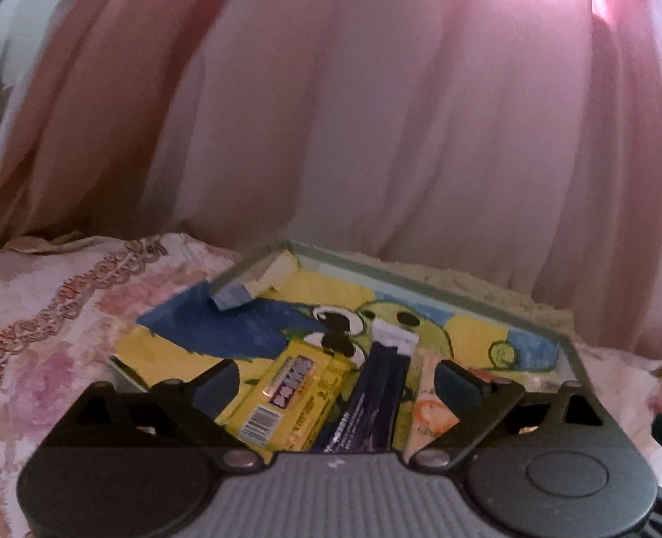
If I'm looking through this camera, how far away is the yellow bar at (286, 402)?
193 mm

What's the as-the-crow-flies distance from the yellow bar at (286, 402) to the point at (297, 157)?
334 mm

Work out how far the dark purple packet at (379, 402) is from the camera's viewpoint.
206 mm

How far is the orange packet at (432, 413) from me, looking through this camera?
180 mm

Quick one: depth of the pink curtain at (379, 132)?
409 mm

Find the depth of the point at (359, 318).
314 mm

